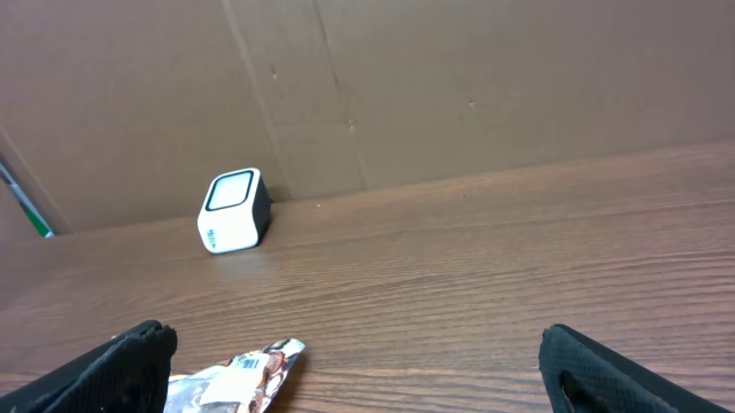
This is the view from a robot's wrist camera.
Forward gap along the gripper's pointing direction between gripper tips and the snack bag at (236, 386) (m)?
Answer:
0.131 m
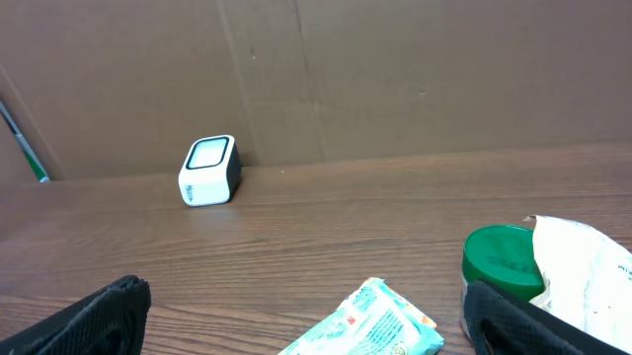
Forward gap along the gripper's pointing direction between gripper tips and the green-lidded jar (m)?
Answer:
0.108 m
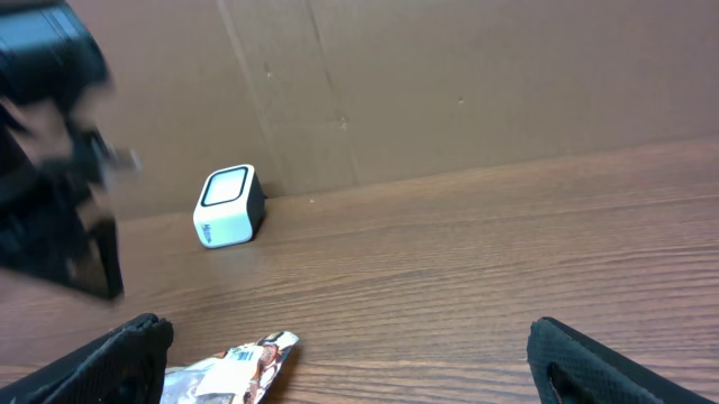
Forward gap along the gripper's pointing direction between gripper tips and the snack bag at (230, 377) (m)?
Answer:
0.131 m
